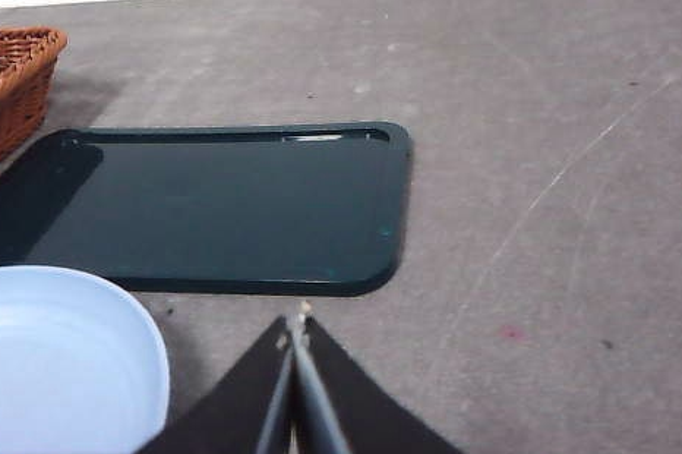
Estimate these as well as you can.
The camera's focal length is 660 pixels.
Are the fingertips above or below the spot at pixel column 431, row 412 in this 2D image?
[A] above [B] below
[A] above

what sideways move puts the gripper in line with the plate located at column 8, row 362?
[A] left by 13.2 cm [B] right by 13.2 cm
[A] left by 13.2 cm

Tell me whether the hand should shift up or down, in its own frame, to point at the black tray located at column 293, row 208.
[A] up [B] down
[B] down

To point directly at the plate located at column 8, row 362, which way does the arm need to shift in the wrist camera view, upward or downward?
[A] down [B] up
[A] down

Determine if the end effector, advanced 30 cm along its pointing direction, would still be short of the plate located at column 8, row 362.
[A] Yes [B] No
[B] No

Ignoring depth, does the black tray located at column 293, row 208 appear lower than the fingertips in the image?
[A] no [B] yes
[A] no

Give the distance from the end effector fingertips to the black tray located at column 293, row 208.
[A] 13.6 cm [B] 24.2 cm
[B] 24.2 cm

